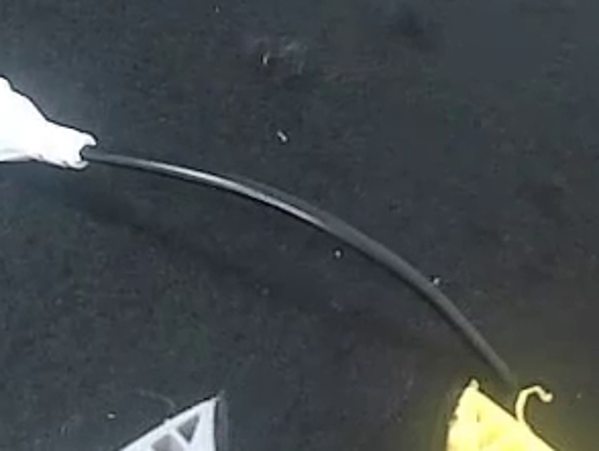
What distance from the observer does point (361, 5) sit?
32.8 cm

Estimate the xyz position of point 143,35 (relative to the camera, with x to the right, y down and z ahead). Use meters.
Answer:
(-0.049, -0.060, 0.302)

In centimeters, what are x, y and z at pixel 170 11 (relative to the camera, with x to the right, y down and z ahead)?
(-4.2, -7.0, 31.2)

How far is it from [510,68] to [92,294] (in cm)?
16.5

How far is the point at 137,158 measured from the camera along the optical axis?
0.27 metres

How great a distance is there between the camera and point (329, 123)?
286 millimetres

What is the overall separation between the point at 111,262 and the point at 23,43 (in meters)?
0.09

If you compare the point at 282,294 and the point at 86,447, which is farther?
the point at 282,294

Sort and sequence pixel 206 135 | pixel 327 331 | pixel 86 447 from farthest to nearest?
pixel 206 135 > pixel 327 331 > pixel 86 447

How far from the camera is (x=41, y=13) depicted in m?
0.30

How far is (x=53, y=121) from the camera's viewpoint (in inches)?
10.68

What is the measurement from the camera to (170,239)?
247 mm

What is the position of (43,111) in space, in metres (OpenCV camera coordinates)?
(-0.074, -0.033, 0.273)

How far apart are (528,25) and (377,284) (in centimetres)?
13.8

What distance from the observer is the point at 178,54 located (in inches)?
11.74

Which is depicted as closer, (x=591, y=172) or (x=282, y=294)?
(x=282, y=294)

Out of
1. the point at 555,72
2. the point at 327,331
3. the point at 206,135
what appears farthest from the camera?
the point at 555,72

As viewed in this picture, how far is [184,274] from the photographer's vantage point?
23.9 cm

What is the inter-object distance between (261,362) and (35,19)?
14.3cm

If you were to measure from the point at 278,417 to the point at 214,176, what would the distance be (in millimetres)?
69

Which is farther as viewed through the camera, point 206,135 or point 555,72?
point 555,72

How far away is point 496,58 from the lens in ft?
1.05

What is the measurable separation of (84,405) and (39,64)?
0.395ft
